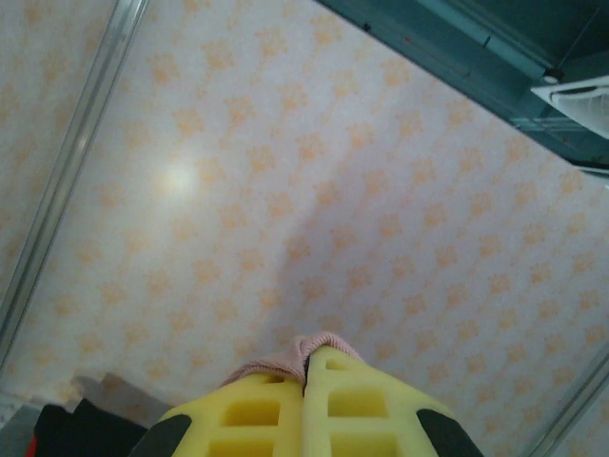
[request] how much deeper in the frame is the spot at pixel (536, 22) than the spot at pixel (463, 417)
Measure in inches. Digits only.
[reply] 82.9
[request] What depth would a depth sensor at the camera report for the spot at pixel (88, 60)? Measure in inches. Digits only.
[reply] 22.3
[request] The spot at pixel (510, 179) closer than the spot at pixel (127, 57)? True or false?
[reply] False.
